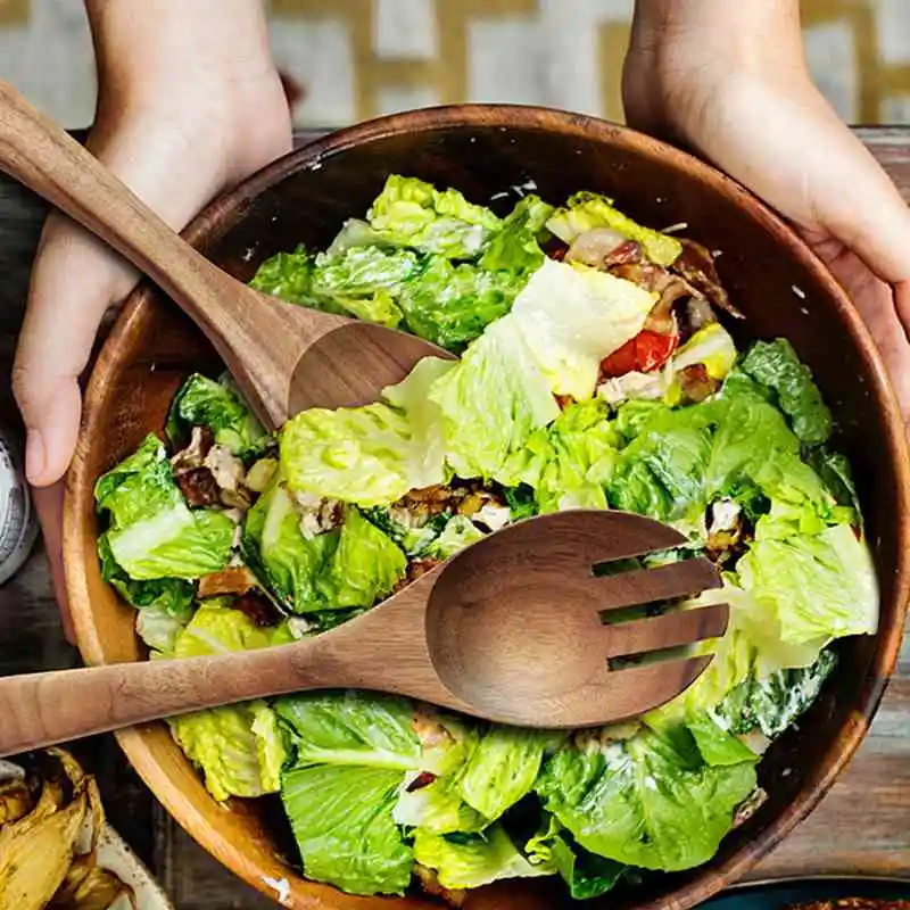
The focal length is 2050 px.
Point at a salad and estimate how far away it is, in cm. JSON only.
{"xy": [465, 471], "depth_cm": 74.4}
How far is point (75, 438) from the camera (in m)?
0.772
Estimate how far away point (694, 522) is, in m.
0.762
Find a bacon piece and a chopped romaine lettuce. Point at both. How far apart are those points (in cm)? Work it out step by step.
Bacon piece: pixel (703, 275), depth ~ 78.0 cm
Chopped romaine lettuce: pixel (645, 801), depth ~ 75.0 cm
Difference across the image ~ 19.6 cm
Depth difference = 78.0 - 75.0 = 3.0 cm
Distance = sqrt(difference across the image**2 + depth difference**2) = sqrt(19.6**2 + 3.0**2) = 19.8 cm
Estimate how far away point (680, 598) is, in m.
0.751
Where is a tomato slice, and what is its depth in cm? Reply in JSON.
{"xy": [640, 354], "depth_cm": 77.4}
